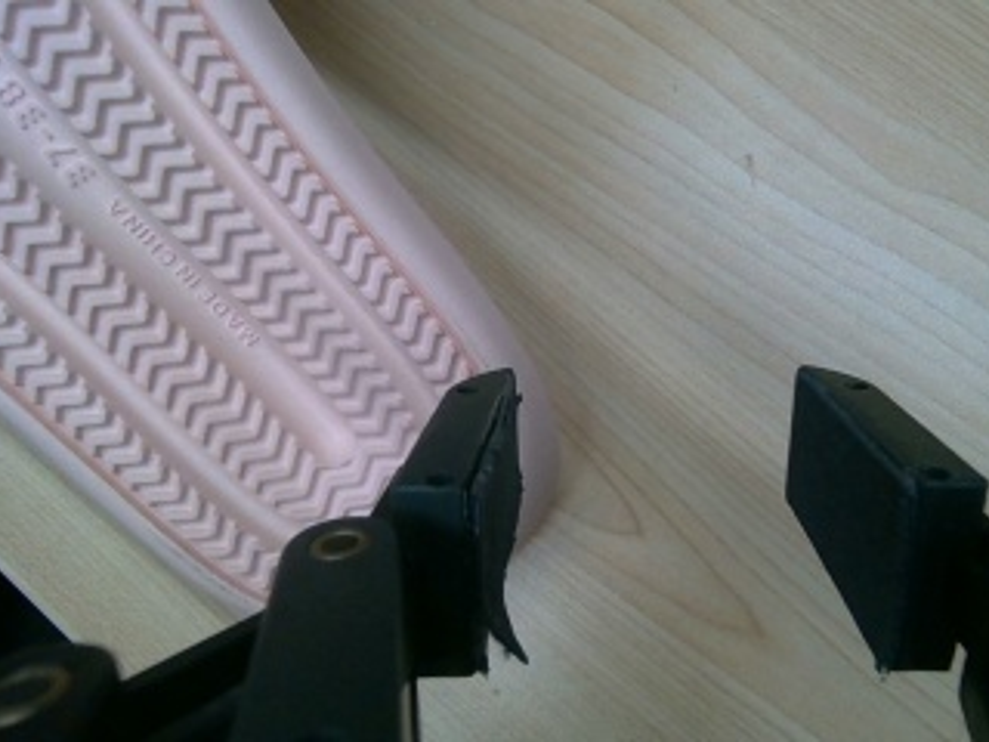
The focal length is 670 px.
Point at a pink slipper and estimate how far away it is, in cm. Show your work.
Position in the image: (224, 316)
Endpoints: (23, 429), (374, 161)
Size in the image = √((374 - 23)² + (429 - 161)²) = 442 px
Physical size ≈ 9.0 cm
Distance = focal length × physical size / size in the image = 670 × 9.0 / 442 = 13.6 cm
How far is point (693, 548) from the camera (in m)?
0.179
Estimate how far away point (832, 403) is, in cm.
9.1
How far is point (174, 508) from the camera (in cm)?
14.1
